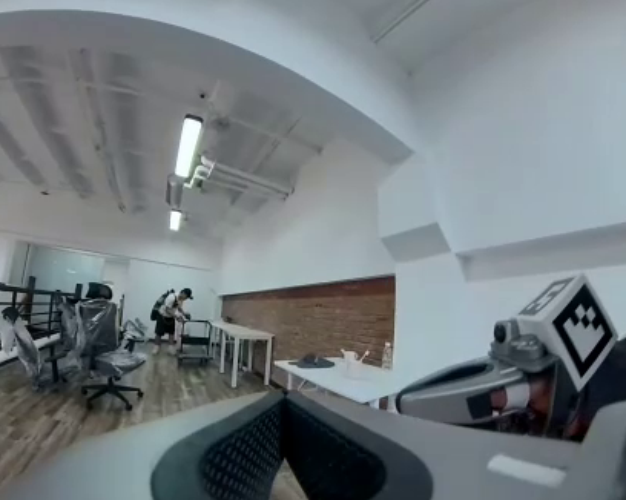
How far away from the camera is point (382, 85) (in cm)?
143.9

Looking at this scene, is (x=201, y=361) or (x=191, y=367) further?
(x=201, y=361)

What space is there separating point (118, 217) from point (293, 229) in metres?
4.692

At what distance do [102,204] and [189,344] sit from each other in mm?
4235

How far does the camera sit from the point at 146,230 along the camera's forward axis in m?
4.745

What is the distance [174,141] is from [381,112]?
3.048 meters

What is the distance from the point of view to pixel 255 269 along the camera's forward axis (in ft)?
12.488

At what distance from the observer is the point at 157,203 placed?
476.3 centimetres

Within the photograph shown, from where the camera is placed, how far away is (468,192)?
4.203 feet

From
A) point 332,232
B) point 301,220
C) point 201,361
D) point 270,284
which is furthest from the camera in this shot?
point 201,361

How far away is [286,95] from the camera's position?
1.084 m

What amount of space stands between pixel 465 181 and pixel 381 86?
81.7 centimetres

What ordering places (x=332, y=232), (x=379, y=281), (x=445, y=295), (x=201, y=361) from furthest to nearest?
(x=201, y=361) > (x=332, y=232) > (x=379, y=281) > (x=445, y=295)

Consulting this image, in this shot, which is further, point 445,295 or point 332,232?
point 332,232

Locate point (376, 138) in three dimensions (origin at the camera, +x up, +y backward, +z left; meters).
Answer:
(0.678, -1.369, -0.394)

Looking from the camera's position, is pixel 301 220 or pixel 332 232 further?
pixel 301 220

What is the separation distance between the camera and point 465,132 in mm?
1334

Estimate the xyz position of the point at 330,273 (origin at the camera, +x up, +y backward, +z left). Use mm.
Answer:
(-228, -2247, -174)

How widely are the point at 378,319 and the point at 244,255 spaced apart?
3169 millimetres

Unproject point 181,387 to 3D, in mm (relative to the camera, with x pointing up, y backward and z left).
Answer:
(-1728, -2322, 1638)

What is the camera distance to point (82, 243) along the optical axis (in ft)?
12.843

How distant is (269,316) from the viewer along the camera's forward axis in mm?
3411

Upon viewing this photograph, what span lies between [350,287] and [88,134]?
4452 millimetres
